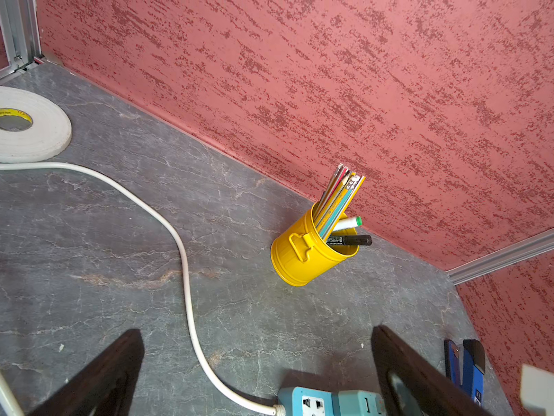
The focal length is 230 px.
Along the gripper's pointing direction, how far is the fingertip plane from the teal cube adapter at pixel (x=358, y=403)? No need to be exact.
3 in

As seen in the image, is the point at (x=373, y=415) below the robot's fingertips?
yes

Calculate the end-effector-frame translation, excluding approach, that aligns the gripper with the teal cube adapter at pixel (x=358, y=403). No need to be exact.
5 in right; 9 in down

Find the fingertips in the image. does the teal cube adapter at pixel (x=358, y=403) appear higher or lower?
lower

